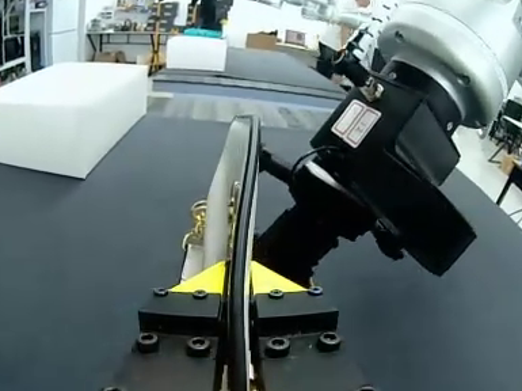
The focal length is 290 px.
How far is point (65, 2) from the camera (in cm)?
358.9
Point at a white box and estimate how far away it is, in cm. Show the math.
Pixel: (190, 52)
Edges: (167, 51), (226, 54)
Size in pixels = √((226 - 167)² + (54 - 51)²) = 59 px
Actual size ≈ 33.4 cm
Distance = focal length × actual size / size in pixels = 290 × 33.4 / 59 = 164.2 cm
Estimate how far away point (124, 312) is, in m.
0.274
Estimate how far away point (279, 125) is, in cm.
86.0
